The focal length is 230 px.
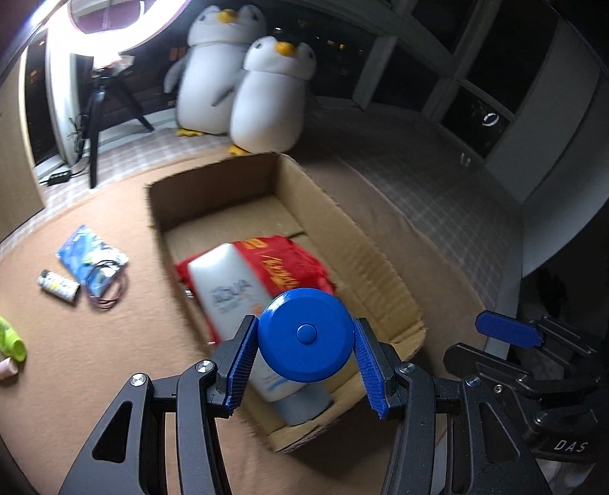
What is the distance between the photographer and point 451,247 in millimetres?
376

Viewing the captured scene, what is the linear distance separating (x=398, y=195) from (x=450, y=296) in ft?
0.703

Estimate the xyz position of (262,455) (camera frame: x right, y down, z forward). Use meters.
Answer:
(-0.036, 0.164, 0.143)

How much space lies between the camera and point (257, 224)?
10.75 inches

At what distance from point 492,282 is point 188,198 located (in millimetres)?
537

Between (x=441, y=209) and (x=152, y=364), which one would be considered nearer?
(x=152, y=364)

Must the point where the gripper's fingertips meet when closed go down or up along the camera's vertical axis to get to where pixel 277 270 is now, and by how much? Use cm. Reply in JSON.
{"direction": "up", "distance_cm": 2.5}

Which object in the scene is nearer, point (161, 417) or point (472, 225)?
point (161, 417)

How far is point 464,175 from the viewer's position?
0.685 meters

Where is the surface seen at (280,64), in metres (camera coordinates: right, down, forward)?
(-0.034, -0.268, 0.239)

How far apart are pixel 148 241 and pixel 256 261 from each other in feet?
0.485

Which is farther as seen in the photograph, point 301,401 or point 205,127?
point 205,127

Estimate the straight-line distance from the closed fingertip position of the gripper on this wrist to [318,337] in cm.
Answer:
2.2

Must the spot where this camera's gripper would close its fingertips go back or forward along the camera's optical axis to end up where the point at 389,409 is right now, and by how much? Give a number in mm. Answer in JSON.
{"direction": "back", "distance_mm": 68}

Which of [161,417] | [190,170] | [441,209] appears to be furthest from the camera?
[441,209]

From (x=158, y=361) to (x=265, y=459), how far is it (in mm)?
126

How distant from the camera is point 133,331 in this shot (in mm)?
171

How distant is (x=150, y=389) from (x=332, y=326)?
3.41 inches

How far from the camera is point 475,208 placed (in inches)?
21.01

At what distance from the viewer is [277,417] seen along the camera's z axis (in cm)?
16.3

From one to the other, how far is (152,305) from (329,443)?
0.210 metres

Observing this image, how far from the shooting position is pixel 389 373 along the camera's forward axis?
2.96 inches

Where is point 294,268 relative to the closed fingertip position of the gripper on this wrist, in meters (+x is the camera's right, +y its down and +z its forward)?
(-0.009, -0.027, 0.068)

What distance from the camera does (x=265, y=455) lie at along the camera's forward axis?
0.143m

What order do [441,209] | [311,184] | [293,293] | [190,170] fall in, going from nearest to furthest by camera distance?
[293,293] → [190,170] → [311,184] → [441,209]

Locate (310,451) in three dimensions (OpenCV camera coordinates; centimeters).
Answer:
(0.4, 16.7, 15.3)

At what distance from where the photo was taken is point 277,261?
0.198 meters
